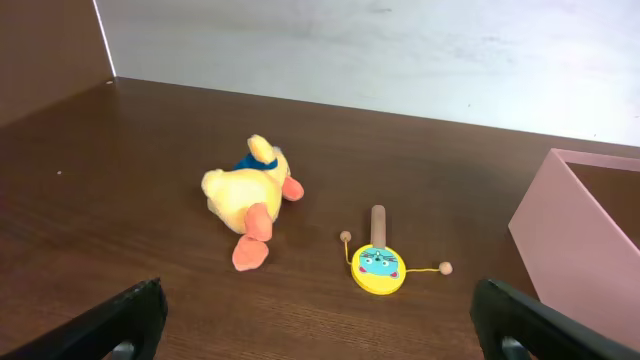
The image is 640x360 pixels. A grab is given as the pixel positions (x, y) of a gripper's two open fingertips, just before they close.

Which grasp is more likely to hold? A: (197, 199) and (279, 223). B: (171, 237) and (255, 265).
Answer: A

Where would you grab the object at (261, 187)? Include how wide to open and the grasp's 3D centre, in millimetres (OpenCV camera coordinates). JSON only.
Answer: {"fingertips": [[226, 163], [296, 163]], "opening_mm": 71, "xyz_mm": [-61, -18, 333]}

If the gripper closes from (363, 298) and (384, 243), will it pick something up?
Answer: No

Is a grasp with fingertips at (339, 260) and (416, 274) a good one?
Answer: Yes

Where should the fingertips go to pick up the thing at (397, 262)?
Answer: [[352, 237], [412, 256]]

